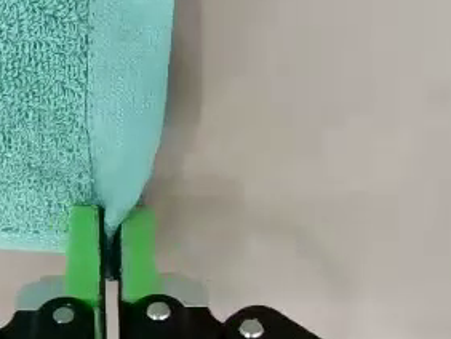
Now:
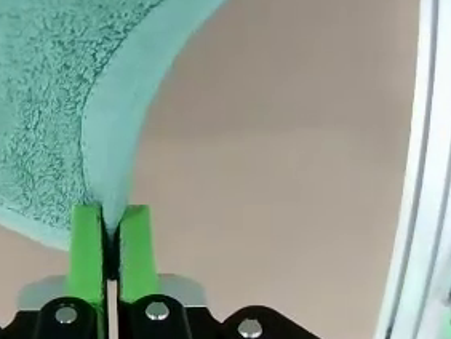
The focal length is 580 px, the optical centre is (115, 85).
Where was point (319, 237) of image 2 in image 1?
[414, 338]
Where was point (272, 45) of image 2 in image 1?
[395, 14]
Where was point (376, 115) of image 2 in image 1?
out of view
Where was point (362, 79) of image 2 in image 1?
out of view
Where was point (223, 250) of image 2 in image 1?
out of view
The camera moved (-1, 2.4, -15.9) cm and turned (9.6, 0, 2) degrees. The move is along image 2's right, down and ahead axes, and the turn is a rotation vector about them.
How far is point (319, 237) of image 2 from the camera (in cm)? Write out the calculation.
Same point in image 1: (414, 338)
Lens distortion: too large to triangulate
Depth by eye ≈ 31.0 cm
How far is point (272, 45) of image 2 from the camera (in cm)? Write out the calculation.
Same point in image 1: (395, 14)
Lens distortion: too large to triangulate
Depth by eye ≈ 30.0 cm
